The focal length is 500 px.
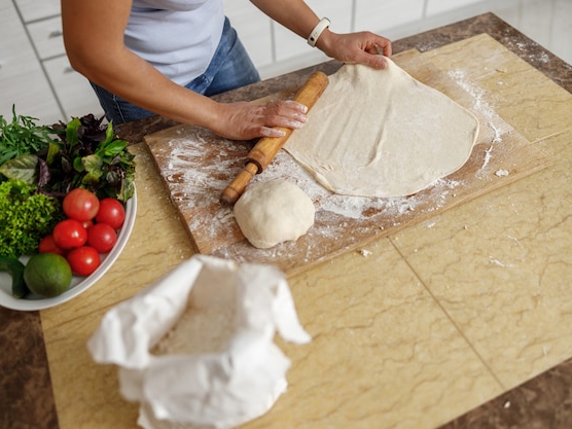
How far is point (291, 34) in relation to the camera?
289cm

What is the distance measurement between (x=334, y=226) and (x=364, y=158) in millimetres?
239

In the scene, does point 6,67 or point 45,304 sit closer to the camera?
point 45,304

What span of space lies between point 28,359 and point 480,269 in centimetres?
97

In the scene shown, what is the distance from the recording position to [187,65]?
147cm

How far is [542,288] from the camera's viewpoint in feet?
3.45

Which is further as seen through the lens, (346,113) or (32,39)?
(32,39)

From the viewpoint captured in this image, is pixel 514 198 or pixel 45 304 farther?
pixel 514 198

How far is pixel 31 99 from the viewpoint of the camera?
2.53 meters

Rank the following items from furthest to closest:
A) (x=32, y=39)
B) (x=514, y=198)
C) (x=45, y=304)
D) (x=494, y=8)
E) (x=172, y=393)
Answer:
1. (x=494, y=8)
2. (x=32, y=39)
3. (x=514, y=198)
4. (x=45, y=304)
5. (x=172, y=393)

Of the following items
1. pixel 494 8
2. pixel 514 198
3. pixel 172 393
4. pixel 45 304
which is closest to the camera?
pixel 172 393

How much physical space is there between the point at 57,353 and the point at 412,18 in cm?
292

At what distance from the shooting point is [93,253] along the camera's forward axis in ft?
3.58

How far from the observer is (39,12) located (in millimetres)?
2263

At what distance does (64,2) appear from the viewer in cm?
96

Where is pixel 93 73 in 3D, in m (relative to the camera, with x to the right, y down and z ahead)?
(-0.44, -0.32, 1.13)

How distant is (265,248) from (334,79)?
2.07 ft

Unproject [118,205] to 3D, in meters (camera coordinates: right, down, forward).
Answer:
(-0.39, -0.02, 1.17)

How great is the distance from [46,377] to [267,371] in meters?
0.52

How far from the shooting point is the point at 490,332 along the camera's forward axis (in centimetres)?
99

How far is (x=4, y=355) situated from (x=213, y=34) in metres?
1.04

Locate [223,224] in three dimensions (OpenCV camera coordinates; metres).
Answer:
(-0.15, 0.02, 1.18)

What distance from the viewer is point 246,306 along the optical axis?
74 cm
